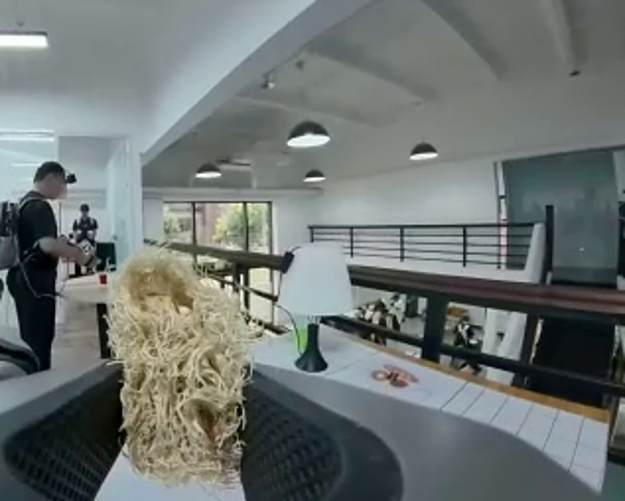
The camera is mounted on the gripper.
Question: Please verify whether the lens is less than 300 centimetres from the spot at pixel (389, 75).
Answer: No.

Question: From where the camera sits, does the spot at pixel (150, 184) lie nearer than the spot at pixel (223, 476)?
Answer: No.

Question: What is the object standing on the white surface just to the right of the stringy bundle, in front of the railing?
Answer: It is a table lamp.

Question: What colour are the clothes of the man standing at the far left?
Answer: His clothes are black.

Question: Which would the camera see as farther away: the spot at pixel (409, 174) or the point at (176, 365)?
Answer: The spot at pixel (409, 174).

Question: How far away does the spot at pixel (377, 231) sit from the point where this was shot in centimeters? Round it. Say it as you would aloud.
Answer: Six hundred eighty-one centimetres.

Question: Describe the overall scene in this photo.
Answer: The photo shows the upper level of a bright, white-walled indoor space with a railing overlooking a lower floor. In the foreground, a gripper is at a bundle of shredded, straw-like material, with a table lamp standing on a white surface beyond it. People, large windows and hanging ceiling lights can be seen further back.

